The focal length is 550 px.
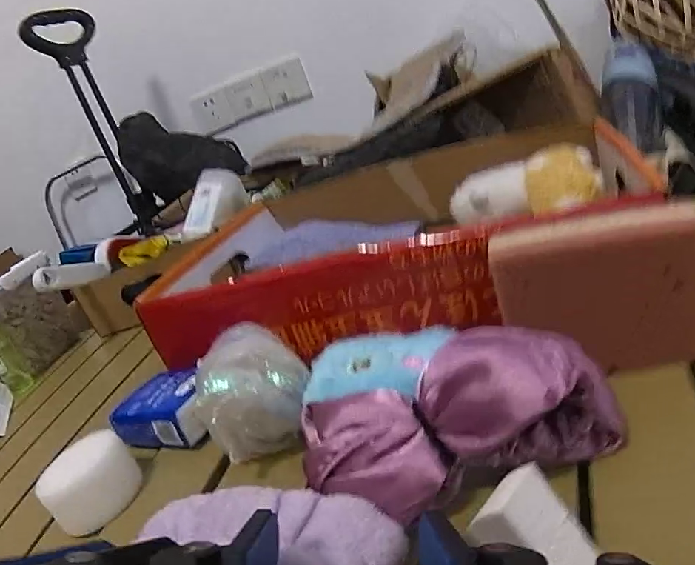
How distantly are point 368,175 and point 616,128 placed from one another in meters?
0.280

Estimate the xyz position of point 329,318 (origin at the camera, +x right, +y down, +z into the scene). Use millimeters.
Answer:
(-10, 20, 311)

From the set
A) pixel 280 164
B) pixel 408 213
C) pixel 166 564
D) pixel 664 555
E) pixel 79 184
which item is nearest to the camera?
pixel 166 564

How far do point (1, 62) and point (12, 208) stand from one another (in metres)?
0.417

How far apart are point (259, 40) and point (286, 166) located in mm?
473

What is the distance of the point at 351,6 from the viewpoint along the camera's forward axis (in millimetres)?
946

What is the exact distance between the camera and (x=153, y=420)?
29.4cm

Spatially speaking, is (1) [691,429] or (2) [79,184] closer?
(1) [691,429]

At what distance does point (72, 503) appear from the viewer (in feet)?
0.812

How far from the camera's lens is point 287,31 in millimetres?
997

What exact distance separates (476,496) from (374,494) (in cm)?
4.3

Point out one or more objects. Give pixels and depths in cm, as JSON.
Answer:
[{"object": "light blue plush", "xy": [369, 363], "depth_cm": 24.9}, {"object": "red box", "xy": [348, 296], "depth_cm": 30.3}, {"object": "white foam cylinder", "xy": [89, 480], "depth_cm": 25.1}]

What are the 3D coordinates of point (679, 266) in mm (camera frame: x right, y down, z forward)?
(139, -13, 203)

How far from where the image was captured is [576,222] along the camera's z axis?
0.727ft

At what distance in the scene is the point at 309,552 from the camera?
0.132 metres

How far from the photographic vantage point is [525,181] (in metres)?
0.404

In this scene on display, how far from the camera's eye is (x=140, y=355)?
0.486 meters

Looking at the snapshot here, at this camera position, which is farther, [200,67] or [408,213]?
[200,67]
